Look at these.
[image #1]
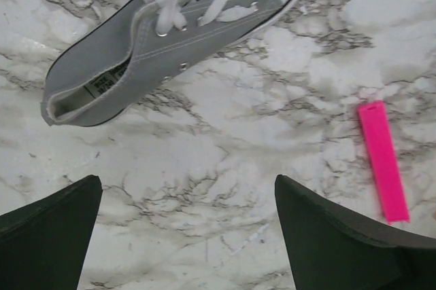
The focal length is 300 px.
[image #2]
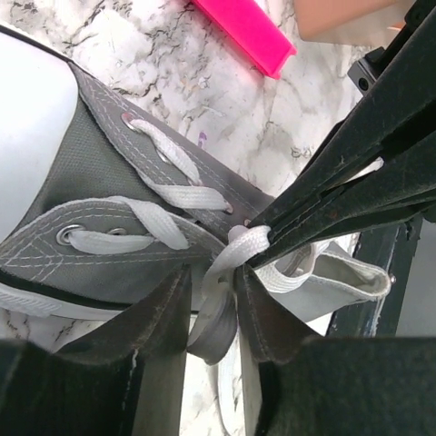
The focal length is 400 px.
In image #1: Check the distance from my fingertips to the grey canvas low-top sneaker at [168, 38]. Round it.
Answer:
11 cm.
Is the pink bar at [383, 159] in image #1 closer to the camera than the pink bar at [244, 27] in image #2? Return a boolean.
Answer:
False
